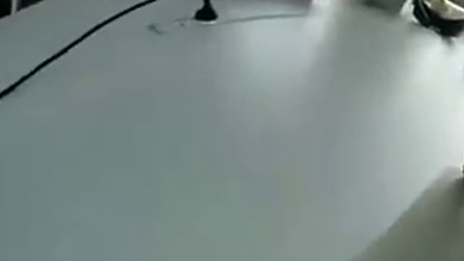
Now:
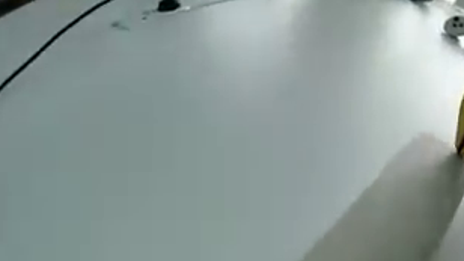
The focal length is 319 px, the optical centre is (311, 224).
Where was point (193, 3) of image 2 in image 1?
[229, 16]
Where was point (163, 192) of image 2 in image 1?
[190, 197]
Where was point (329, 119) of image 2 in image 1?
[357, 145]
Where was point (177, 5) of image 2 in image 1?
[214, 16]
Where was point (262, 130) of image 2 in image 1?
[293, 148]
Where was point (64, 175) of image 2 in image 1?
[88, 168]
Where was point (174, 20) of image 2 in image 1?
[209, 30]
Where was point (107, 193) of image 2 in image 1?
[132, 192]
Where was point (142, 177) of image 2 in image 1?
[169, 180]
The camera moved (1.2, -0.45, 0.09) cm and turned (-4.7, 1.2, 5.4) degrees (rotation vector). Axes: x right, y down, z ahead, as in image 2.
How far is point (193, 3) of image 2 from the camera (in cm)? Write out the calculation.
Match in image 1: (229, 16)
Lens distortion: too large to triangulate
Depth by eye ≈ 40.3 cm
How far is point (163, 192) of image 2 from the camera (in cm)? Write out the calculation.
Match in image 1: (190, 197)
Lens distortion: too large to triangulate
Depth by eye ≈ 19.0 cm
